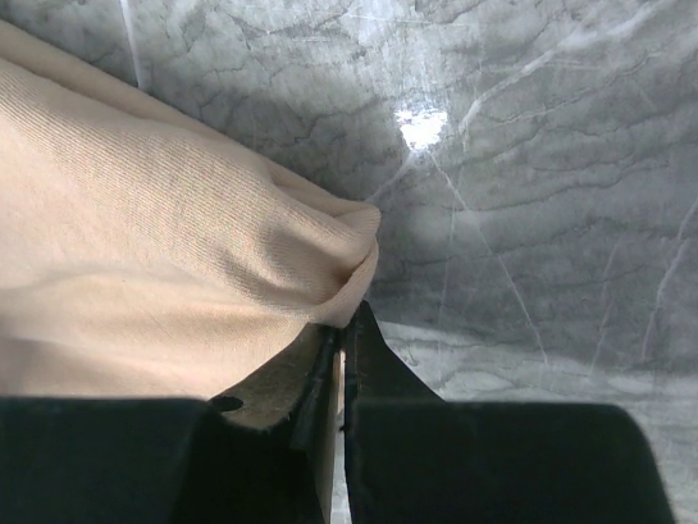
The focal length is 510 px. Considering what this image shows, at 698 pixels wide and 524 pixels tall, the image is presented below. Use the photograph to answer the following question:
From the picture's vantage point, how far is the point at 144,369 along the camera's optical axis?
0.204m

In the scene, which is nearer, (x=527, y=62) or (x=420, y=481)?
(x=420, y=481)

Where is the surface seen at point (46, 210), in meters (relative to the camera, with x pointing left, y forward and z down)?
(0.096, 0.161, -0.016)

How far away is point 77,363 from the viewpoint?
224 mm

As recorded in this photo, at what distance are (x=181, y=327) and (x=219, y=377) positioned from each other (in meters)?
0.024

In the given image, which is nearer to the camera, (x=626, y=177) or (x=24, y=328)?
(x=626, y=177)

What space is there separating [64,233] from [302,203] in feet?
0.294

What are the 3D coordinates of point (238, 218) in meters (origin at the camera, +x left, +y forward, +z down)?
(0.026, 0.120, -0.010)

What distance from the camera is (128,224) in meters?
0.139

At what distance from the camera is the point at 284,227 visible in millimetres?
121

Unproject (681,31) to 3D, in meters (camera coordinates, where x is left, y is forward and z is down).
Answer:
(-0.056, 0.081, -0.039)

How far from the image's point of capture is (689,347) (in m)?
0.114

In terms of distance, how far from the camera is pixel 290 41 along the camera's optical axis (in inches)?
4.46

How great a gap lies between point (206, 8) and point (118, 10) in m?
0.029

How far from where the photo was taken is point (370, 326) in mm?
118

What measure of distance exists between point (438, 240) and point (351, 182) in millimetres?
27

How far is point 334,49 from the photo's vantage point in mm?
110

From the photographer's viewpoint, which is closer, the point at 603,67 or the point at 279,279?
the point at 603,67

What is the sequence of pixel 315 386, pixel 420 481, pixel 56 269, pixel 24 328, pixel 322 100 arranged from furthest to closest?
pixel 24 328 → pixel 56 269 → pixel 322 100 → pixel 315 386 → pixel 420 481

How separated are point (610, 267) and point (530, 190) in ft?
0.083

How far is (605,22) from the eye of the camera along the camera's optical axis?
8.5 cm

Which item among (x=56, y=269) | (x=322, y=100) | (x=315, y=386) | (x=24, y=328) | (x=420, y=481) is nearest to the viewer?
(x=420, y=481)

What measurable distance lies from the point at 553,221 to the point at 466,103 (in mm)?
33
